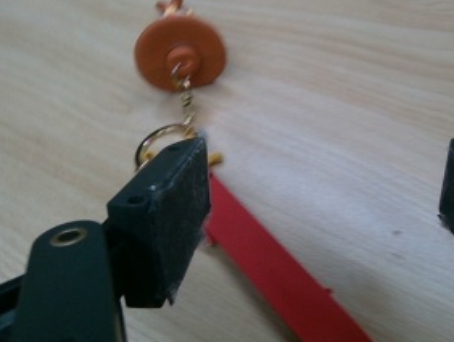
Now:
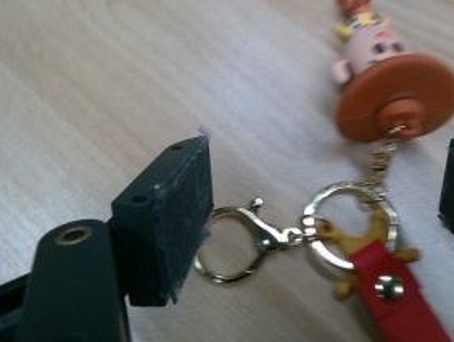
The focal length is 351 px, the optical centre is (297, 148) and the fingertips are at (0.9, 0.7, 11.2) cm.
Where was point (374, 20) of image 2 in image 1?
[176, 10]
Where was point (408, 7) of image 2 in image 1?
[217, 0]
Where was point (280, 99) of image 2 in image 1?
[118, 79]
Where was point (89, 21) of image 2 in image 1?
out of view
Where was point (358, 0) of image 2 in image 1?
[172, 2]
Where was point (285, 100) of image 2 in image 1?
[122, 79]
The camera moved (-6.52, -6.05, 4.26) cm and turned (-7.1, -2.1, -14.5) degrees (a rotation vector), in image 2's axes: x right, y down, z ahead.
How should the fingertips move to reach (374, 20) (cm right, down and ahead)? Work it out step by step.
Same point in image 1: (176, 10)
Lens distortion: small
Without the rotation = (176, 10) rotated by (7.1, 2.1, 14.5) degrees = (229, -67)
Parallax in x = 229 - 374 = -145 px
Pixels from centre = 229 - 297 = -68 px
Depth = (focal length × move right - pixels from centre × move ahead) / parallax = (351 × (-6.52) - (-68) × 4.26) / (-145) = (-2288.52 - (-289.68)) / (-145) = -1998.84 / (-145) = 13.8 cm
Right of the camera = (x - centre x) × depth / focal length = (374 - 297) × 13.8 / 351 = 3.0 cm
Down from the camera = (y - centre y) × depth / focal length = (20 - 148) × 13.8 / 351 = -5.0 cm
From the fingertips = (right, down, depth) - fingertips = (3.0, -5.0, 13.8) - (0.9, 0.7, 11.2) = (2.1, -5.7, 2.6) cm
If I closed now, would that point be between the fingertips? no
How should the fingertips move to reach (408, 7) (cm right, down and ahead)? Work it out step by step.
Same point in image 1: (217, 0)
Lens distortion: small
Without the rotation = (217, 0) rotated by (7.1, 2.1, 14.5) degrees = (273, -68)
Parallax in x = 273 - 408 = -135 px
Pixels from centre = 273 - 297 = -24 px
Depth = (focal length × move right - pixels from centre × move ahead) / parallax = (351 × (-6.52) - (-24) × 4.26) / (-135) = (-2288.52 - (-102.24)) / (-135) = -2186.28 / (-135) = 16.2 cm
Right of the camera = (x - centre x) × depth / focal length = (408 - 297) × 16.2 / 351 = 5.1 cm
Down from the camera = (y - centre y) × depth / focal length = (7 - 148) × 16.2 / 351 = -6.5 cm
From the fingertips = (right, down, depth) - fingertips = (5.1, -6.5, 16.2) - (0.9, 0.7, 11.2) = (4.2, -7.2, 5.0) cm
If I closed now, would that point be between the fingertips? no
